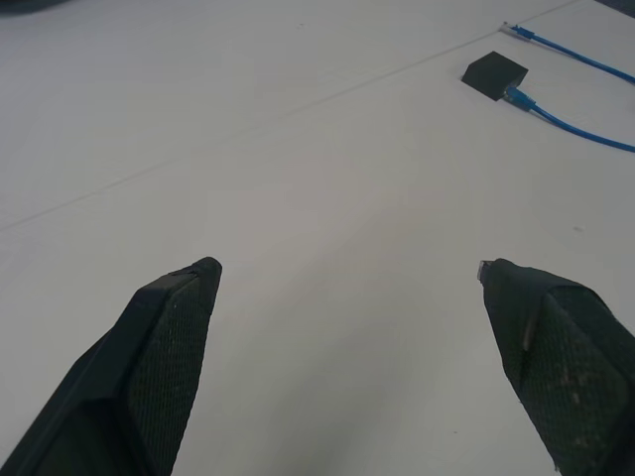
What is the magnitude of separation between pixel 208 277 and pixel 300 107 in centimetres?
25.6

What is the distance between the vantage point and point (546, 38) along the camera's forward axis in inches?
18.03

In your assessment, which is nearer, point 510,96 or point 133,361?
point 133,361

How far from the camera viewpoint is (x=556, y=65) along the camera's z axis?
1.374ft

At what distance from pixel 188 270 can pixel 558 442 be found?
3.20 inches

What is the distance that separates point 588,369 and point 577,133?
1.193 feet

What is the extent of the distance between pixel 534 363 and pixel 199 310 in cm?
7.0

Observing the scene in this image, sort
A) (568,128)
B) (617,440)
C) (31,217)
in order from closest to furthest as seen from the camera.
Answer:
1. (617,440)
2. (31,217)
3. (568,128)

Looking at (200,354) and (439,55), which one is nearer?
(200,354)

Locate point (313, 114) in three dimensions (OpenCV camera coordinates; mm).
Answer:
(-5, -100, 317)

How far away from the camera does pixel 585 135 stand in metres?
0.35

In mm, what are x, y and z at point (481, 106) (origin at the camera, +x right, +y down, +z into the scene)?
(149, -121, 358)

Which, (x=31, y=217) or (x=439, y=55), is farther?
(x=439, y=55)

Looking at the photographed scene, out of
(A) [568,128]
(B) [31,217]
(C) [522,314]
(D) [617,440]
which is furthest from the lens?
(A) [568,128]

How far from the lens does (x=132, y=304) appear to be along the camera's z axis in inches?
2.78

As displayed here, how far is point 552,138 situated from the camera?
0.34 metres

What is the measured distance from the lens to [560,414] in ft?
0.22

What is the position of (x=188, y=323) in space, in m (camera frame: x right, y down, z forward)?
(-0.027, 0.018, 0.079)

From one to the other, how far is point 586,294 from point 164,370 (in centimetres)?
7.8

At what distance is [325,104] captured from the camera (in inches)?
12.91

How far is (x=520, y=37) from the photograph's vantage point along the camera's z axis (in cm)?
45.4

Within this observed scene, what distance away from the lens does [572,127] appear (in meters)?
0.35

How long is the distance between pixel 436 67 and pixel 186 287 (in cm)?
38.5
